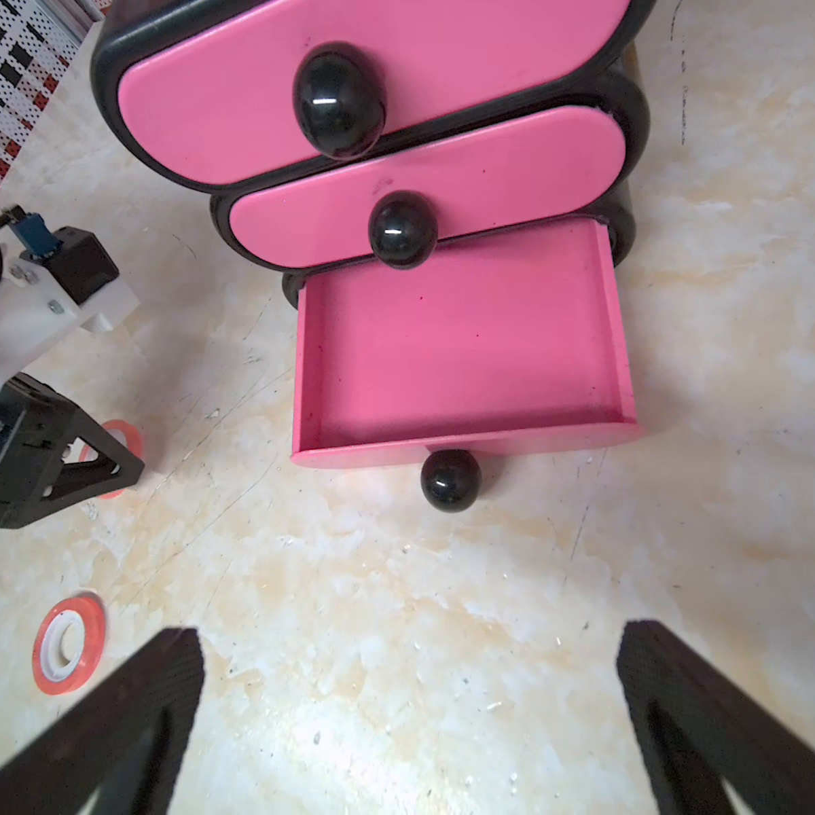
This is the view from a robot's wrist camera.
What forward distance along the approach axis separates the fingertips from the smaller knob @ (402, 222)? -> 14.3 centimeters from the fingertips.
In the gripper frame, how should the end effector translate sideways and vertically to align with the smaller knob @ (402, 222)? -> You'd move 0.2 centimeters left and 6.5 centimeters up.
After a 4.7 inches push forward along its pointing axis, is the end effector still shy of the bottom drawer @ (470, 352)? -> yes
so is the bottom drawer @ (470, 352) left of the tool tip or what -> no
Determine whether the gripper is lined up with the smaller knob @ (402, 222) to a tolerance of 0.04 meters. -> no
